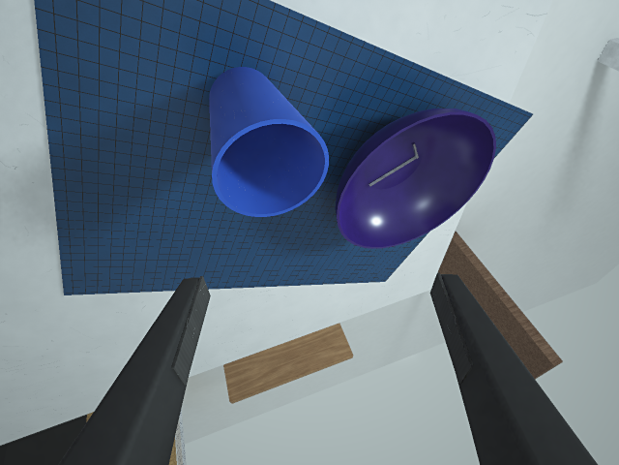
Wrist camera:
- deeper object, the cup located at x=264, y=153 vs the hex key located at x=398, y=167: hex key
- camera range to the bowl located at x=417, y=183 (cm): 43
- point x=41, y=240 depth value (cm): 32
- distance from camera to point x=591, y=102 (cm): 182
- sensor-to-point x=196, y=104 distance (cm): 27
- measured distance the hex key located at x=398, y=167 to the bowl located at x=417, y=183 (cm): 5
